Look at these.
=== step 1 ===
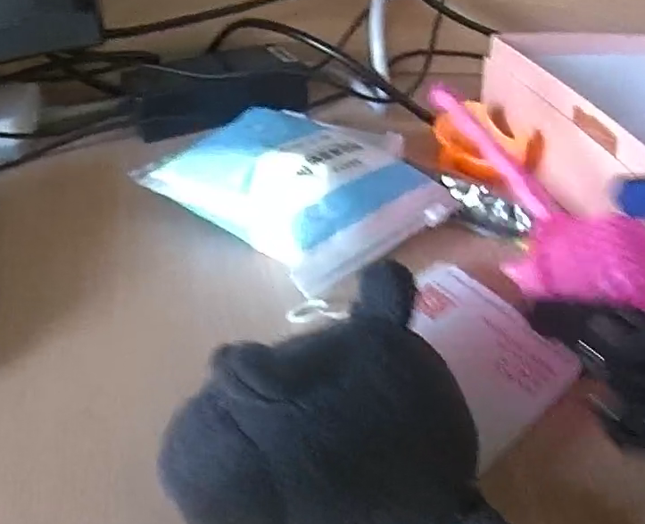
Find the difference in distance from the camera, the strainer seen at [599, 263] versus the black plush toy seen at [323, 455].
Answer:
0.085 meters
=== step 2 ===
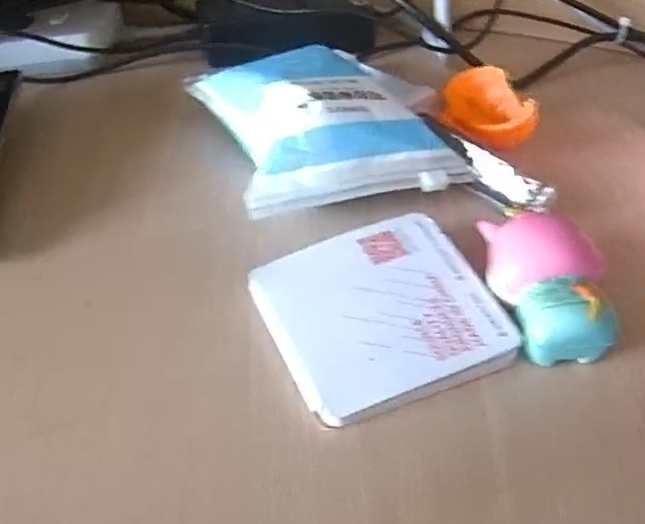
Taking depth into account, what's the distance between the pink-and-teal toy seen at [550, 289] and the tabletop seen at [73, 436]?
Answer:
0.182 meters
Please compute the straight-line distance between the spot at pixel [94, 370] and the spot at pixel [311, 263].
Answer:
0.095 meters
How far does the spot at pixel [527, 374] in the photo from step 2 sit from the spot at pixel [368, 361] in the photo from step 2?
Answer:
0.061 meters
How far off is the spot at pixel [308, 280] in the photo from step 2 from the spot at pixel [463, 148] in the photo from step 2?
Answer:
0.106 meters
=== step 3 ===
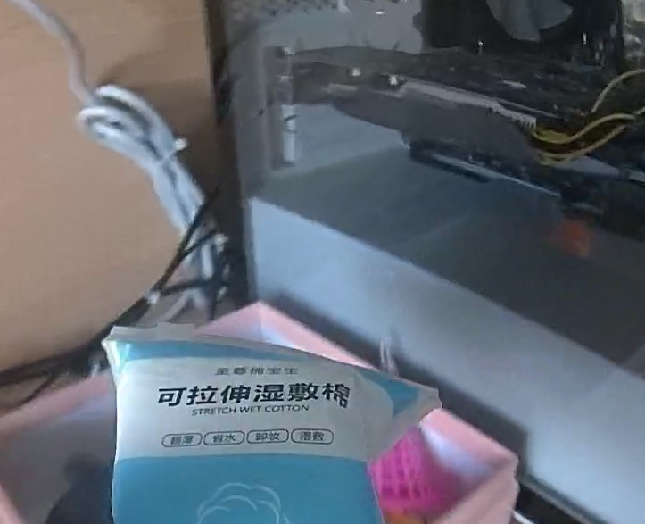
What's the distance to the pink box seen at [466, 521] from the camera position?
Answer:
0.257 meters
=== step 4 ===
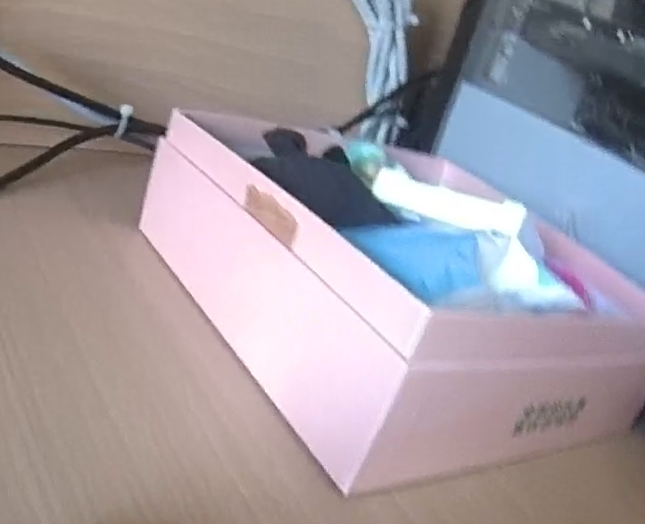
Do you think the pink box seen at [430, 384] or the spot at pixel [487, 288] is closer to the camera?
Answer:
the pink box seen at [430, 384]
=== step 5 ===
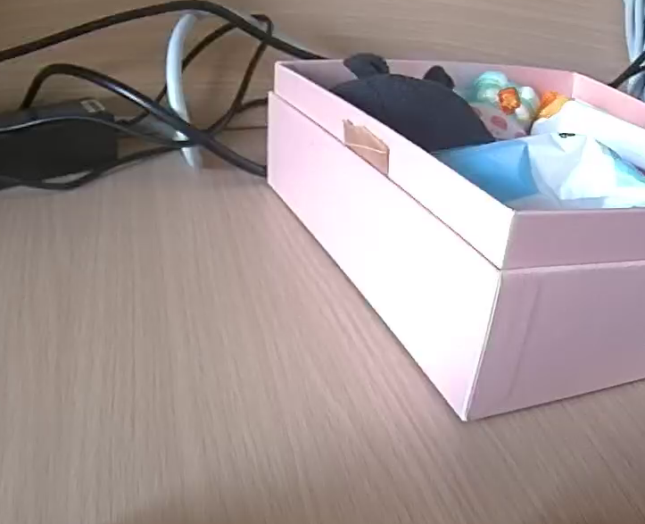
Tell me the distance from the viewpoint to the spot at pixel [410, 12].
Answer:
0.427 meters
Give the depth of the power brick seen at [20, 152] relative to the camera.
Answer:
0.335 meters
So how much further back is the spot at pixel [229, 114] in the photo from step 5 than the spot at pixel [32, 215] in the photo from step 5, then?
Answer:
0.110 meters
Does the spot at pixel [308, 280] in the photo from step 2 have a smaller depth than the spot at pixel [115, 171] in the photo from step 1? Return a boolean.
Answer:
true
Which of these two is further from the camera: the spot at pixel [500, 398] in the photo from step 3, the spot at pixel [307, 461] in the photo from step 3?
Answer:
the spot at pixel [500, 398] in the photo from step 3
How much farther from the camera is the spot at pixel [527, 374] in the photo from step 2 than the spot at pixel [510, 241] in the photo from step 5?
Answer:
0.073 meters
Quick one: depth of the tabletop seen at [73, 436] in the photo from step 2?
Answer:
0.211 meters
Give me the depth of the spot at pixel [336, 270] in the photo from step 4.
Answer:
0.206 meters
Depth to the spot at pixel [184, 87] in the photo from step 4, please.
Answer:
0.444 meters
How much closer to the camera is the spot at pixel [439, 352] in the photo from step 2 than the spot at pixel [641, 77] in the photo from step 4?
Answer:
0.105 meters
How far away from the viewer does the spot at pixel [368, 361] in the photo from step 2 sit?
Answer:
0.234 meters
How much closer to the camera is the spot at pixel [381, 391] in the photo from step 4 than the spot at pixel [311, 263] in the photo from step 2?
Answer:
0.077 meters
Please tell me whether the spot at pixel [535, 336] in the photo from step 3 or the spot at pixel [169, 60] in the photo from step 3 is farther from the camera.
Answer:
the spot at pixel [169, 60] in the photo from step 3
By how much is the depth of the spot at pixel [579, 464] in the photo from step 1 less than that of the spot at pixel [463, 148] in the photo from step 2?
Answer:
0.085 meters
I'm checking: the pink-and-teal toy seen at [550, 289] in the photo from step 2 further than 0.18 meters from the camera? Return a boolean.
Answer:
true
